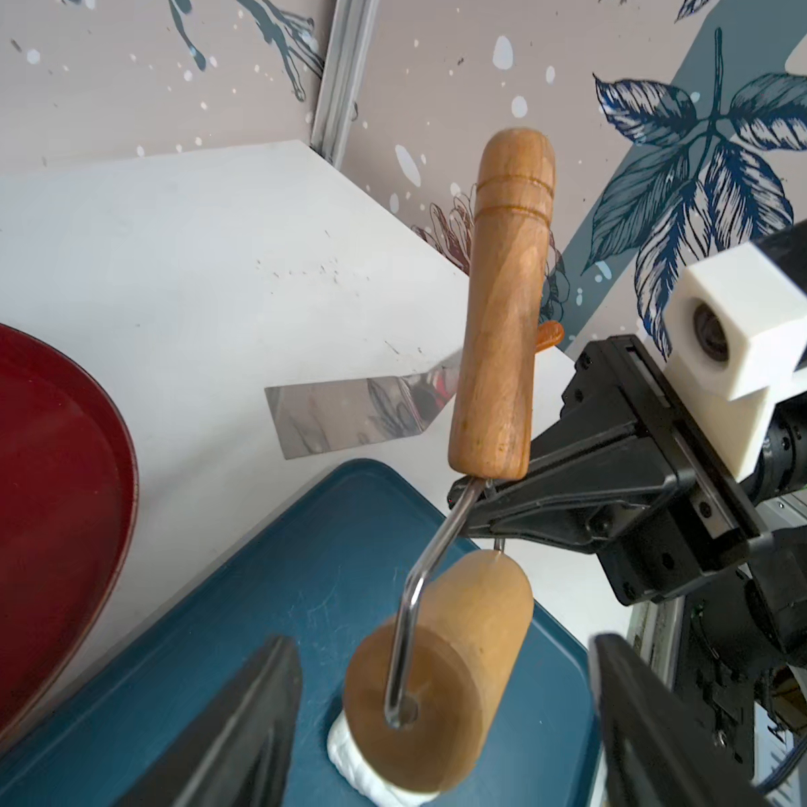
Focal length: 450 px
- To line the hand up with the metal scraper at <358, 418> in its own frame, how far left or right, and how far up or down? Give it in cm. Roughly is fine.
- Go 9 centimetres left and 12 centimetres down.
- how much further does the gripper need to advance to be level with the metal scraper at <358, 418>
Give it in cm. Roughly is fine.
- Estimated 31 centimetres.
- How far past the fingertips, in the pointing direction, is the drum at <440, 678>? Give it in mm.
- Estimated 9 millimetres.
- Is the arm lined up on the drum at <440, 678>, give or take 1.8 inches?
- yes
